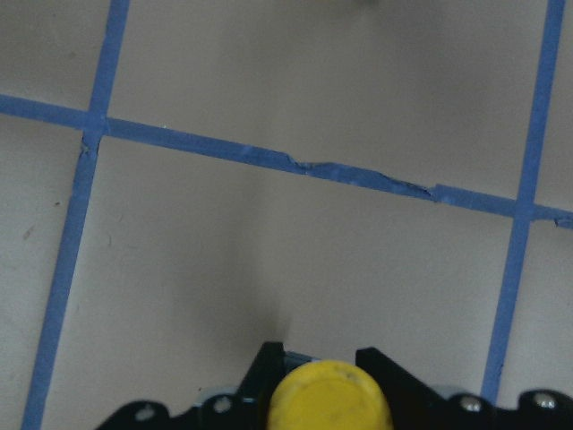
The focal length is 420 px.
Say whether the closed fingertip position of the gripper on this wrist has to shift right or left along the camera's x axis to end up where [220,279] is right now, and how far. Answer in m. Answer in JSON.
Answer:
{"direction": "left", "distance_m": 0.048}

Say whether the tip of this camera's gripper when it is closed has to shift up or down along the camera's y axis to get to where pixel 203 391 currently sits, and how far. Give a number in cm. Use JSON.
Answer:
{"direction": "down", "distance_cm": 3.2}

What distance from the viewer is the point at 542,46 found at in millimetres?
233

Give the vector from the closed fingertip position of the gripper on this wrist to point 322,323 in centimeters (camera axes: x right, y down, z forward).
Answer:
(0.7, 0.0, 6.4)

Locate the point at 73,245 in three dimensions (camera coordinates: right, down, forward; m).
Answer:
(-0.113, 0.015, 0.219)

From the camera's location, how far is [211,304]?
0.729ft

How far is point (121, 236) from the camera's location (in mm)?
220

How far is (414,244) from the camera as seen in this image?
0.228m

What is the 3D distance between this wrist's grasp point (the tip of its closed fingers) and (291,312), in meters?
0.065

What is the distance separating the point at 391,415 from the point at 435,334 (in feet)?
0.387

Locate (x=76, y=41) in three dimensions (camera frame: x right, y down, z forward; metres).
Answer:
(-0.112, -0.093, 0.221)

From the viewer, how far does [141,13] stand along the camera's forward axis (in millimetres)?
223

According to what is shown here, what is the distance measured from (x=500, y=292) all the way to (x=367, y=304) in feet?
0.246

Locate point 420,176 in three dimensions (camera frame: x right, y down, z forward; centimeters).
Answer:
(7.3, -2.2, 22.9)

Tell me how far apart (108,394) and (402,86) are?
22.9 centimetres

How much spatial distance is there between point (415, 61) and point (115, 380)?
0.777ft

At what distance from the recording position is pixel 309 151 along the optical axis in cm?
22.6

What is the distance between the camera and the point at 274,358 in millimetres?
142

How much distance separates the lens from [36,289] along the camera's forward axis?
8.59 inches

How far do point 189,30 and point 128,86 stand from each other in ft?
0.146

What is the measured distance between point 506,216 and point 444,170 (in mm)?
43

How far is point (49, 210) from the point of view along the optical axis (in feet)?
0.718
